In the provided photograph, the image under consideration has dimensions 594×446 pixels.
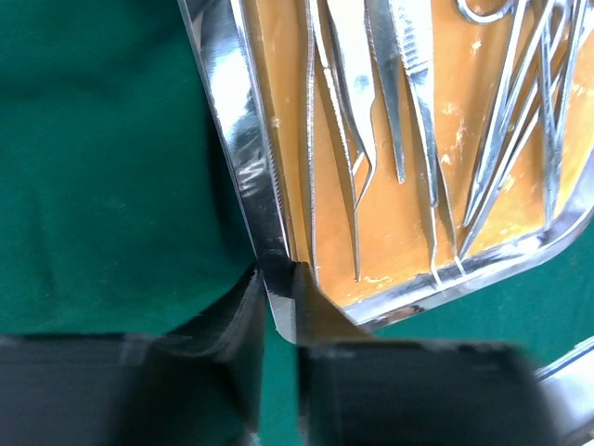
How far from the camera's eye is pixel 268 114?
0.11 meters

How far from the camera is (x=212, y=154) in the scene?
0.359 ft

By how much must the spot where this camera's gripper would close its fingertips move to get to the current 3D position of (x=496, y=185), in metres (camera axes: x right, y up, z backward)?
(0.094, 0.036, -0.011)

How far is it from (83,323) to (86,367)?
0.12 meters

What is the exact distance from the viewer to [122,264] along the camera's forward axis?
0.12 meters

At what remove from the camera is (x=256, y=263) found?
13.6 cm

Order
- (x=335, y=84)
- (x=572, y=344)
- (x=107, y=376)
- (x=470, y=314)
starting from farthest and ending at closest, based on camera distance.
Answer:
(x=572, y=344) → (x=470, y=314) → (x=335, y=84) → (x=107, y=376)

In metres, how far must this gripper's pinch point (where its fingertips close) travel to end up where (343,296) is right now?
0.04

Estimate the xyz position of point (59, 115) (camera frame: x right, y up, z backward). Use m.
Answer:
(-0.058, 0.027, -0.089)

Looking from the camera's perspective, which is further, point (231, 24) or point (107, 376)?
point (231, 24)

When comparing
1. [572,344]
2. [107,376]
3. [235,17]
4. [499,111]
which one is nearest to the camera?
[107,376]

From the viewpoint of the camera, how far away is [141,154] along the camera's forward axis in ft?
0.33

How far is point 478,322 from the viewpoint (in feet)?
0.80

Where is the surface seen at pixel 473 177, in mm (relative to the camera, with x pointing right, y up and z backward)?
(76, 21, -153)

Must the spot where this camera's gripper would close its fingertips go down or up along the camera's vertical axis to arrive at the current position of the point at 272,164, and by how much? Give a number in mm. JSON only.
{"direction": "up", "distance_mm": 37}

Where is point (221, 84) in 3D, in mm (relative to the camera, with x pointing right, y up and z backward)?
(-19, 38, -96)

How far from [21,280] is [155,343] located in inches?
4.27

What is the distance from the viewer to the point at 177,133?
0.10 metres

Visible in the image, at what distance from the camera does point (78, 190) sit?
0.332 ft

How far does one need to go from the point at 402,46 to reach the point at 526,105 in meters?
0.07

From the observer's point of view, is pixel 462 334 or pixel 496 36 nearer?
pixel 496 36

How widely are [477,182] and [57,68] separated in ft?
0.50

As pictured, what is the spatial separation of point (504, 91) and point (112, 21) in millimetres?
129

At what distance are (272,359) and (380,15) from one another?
0.327ft

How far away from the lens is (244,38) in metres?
0.09

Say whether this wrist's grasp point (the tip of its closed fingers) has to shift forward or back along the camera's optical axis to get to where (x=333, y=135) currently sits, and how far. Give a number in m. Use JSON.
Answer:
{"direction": "back", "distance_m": 0.029}
